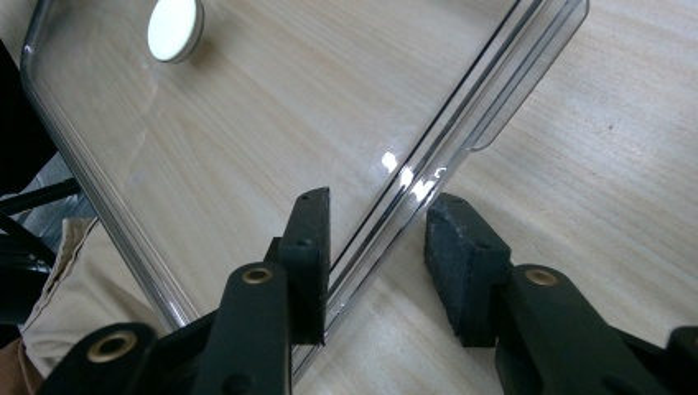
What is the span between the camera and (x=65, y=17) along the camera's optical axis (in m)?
0.25

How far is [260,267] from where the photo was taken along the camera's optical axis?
0.07 metres

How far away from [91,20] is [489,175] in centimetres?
26.9

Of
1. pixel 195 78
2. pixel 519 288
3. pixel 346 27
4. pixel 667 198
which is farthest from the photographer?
pixel 195 78

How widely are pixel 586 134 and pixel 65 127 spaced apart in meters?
0.27

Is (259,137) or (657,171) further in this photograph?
(259,137)

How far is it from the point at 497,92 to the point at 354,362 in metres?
0.10

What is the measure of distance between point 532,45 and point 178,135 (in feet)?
0.52

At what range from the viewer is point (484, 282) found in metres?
0.07

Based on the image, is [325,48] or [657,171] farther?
[325,48]

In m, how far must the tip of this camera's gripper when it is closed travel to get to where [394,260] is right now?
0.02

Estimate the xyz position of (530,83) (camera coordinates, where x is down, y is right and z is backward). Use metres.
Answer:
(-0.037, 0.059, -0.115)

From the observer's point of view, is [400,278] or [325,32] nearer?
[400,278]

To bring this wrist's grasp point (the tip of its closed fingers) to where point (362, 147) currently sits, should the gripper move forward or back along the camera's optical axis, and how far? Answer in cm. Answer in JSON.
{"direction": "forward", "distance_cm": 2.2}

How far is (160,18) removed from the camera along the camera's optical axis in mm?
168

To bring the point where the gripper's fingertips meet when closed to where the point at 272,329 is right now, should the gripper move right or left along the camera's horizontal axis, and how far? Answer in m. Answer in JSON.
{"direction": "left", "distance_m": 0.020}

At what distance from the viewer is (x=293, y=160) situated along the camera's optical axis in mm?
146

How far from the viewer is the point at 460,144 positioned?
120 millimetres

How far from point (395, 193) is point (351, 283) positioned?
0.04 meters

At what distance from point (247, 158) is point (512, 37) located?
0.11m

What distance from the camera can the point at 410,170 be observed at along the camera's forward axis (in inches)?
4.94

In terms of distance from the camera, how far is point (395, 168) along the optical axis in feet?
0.42

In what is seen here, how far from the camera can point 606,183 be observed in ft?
0.33

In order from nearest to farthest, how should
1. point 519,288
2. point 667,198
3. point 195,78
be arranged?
point 519,288
point 667,198
point 195,78

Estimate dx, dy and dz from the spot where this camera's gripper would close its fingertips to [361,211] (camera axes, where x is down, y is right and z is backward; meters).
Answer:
(-0.001, -0.004, -0.017)

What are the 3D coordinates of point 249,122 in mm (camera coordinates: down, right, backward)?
(-33, -44, -160)

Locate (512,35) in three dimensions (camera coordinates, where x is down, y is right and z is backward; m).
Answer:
(-0.055, 0.056, -0.121)
